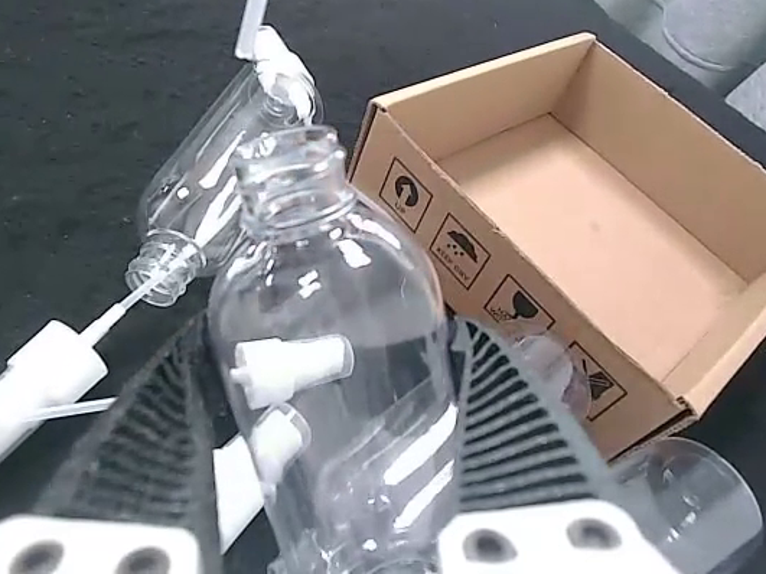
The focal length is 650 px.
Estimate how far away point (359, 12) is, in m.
0.40
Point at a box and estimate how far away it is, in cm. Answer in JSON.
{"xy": [605, 215], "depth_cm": 33.7}
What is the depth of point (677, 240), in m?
0.34
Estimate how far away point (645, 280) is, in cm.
31.4
